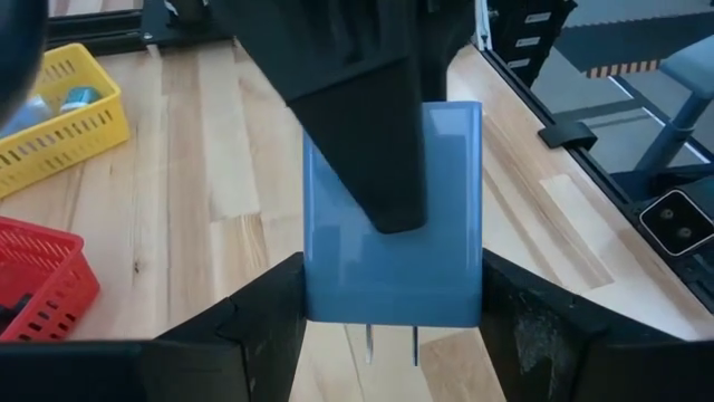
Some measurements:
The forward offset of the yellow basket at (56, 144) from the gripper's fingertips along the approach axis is 21.8 centimeters.
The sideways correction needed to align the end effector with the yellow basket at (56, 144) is 28.0 centimeters left.
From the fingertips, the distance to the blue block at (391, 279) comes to 2.0 centimeters.
